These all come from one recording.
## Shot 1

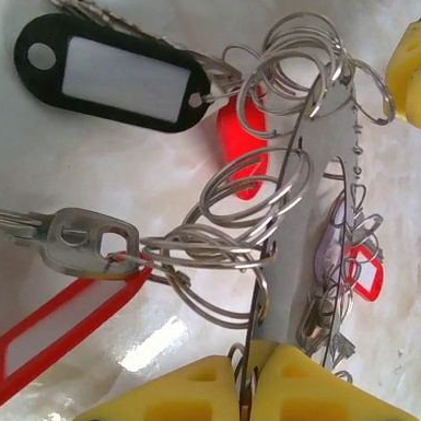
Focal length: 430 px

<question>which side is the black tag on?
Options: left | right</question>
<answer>left</answer>
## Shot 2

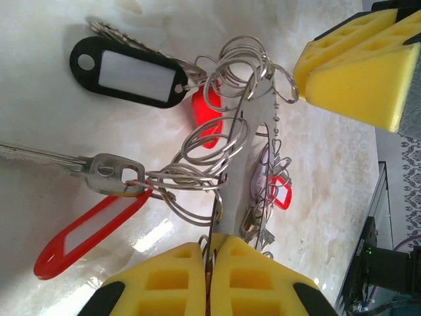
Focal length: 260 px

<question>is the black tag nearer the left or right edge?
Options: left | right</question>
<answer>left</answer>
